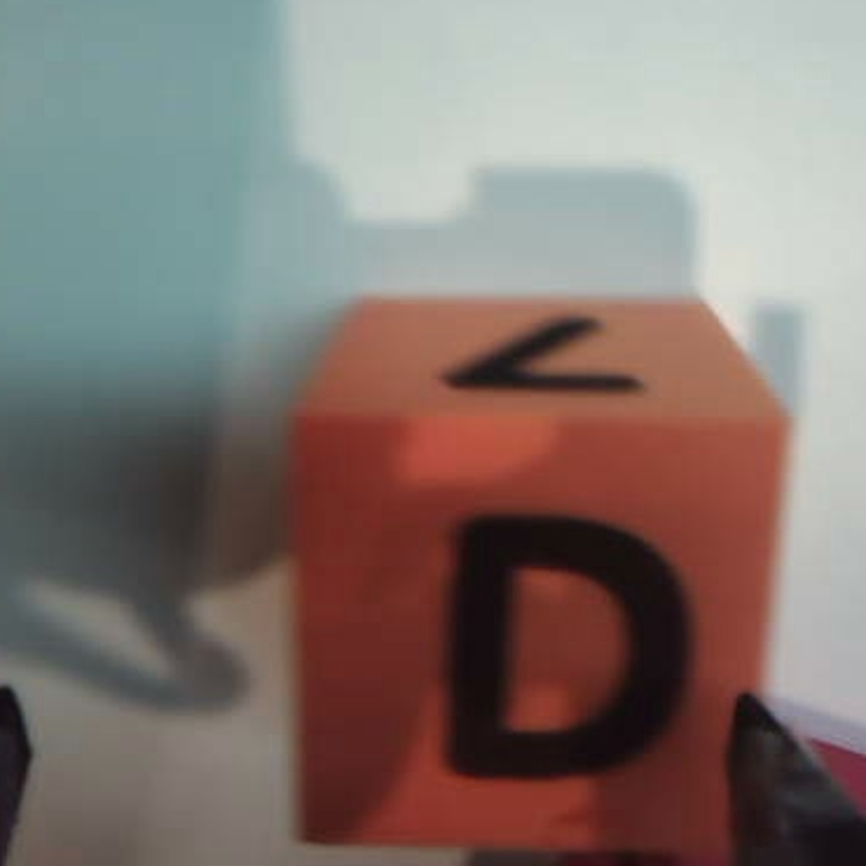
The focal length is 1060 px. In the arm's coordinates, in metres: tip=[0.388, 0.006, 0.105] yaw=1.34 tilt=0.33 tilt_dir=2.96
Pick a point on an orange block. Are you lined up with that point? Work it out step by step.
Orange block: at (539, 565)
Where the gripper would land: (391, 641)
Gap right in the picture ≈ 0.014 m
Gap up in the picture ≈ 0.010 m
Picture right, in the arm's axes = (cos(yaw), sin(yaw)) = (cos(1.34), sin(1.34)) = (0.229, 0.973)
Picture up, in the arm's axes = (-sin(yaw), cos(yaw)) = (-0.973, 0.229)
Move = gap right × picture right + gap up × picture up = 0.014 × (0.229, 0.973) + 0.010 × (-0.973, 0.229) = (-0.007, 0.016) m
Target = tip + move = (0.388, 0.006) + (-0.007, 0.016) = (0.381, 0.022) m
Distance to move = √((-0.007)² + 0.016²) = 0.017 m
Lined up (within 0.02 m)? 0.017 < 0.02, so yes
